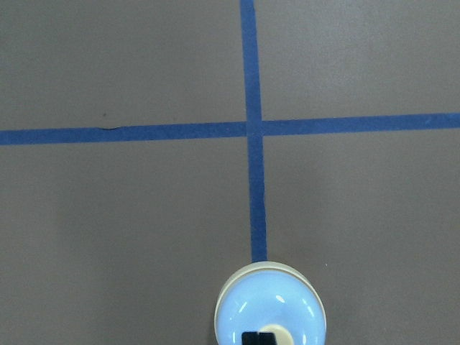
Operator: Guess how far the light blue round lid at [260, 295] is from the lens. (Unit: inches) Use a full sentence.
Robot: The depth of the light blue round lid at [260, 295] is 7in.
